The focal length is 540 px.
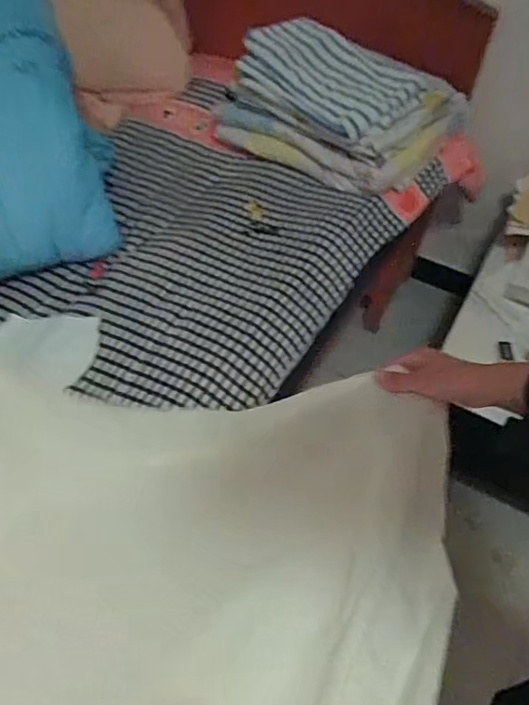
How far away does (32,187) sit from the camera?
3.191ft

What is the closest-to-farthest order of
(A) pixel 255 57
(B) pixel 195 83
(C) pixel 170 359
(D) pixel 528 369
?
(D) pixel 528 369 → (C) pixel 170 359 → (A) pixel 255 57 → (B) pixel 195 83

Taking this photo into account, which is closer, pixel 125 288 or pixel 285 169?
pixel 125 288

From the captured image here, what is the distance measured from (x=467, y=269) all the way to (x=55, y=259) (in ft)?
4.311

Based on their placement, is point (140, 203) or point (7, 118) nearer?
point (7, 118)

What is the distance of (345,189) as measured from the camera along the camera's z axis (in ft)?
3.765

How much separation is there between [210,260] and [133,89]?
2.150 feet

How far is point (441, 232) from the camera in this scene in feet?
5.595

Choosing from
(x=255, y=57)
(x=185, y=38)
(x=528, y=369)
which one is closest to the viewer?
(x=528, y=369)

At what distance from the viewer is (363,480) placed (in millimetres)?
624

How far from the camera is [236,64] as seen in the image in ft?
3.939

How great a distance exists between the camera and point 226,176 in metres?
1.258

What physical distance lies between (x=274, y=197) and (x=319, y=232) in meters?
0.157

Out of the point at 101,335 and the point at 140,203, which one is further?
the point at 140,203

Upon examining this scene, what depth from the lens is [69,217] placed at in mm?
1027

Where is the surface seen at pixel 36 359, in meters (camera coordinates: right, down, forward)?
(-0.379, 0.011, 0.896)

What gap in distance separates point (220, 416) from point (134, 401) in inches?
8.51

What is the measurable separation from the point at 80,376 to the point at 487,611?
1.104 metres

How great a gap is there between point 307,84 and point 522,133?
0.590m

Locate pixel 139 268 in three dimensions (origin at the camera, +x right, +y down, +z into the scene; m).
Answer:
(-0.245, -0.164, 1.066)

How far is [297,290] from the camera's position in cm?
103.0

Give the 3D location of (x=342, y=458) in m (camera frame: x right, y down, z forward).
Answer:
(0.092, 0.125, 0.639)

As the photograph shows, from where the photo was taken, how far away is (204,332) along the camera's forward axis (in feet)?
3.146
